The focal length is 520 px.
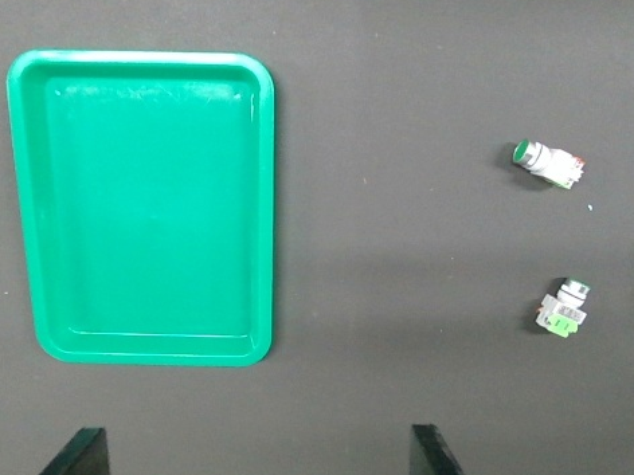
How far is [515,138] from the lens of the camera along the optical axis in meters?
0.562

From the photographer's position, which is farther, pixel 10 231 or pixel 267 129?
pixel 10 231

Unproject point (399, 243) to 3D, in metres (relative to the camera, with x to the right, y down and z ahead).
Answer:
(0.091, 0.007, 0.583)

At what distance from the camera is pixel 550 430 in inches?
25.25

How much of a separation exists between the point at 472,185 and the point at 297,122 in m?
0.199

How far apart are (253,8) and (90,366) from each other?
441mm

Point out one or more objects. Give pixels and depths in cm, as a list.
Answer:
- green tray [143,205]: 56.2 cm

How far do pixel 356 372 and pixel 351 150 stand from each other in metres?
0.258

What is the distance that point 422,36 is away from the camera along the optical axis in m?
0.537

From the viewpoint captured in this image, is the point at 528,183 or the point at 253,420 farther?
the point at 253,420

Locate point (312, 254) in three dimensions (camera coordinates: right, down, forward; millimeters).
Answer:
(-6, 19, 582)

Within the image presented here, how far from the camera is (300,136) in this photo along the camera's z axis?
553mm

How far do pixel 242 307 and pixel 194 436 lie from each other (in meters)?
0.183

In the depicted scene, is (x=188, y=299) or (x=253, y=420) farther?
(x=253, y=420)

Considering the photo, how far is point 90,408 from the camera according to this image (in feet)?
2.014

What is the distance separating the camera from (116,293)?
582mm

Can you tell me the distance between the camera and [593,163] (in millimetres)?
571

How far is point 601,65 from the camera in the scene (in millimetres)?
549
